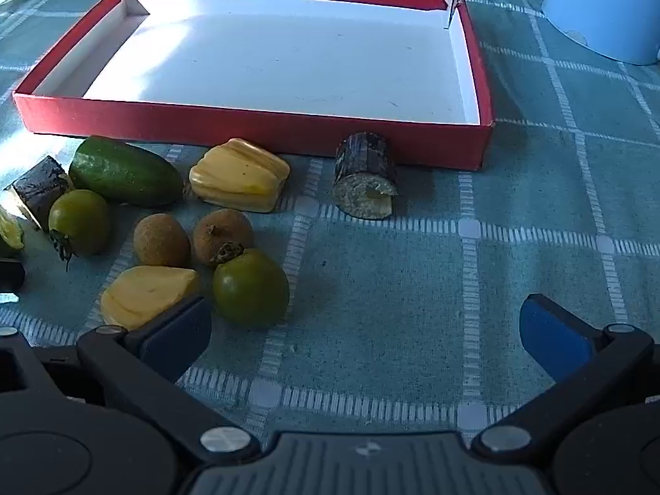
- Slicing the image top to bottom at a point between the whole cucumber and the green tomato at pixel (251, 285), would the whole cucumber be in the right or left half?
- Left.
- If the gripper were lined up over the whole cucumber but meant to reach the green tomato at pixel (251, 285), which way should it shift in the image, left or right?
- Right.
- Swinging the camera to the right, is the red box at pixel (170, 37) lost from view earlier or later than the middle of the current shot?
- Earlier.
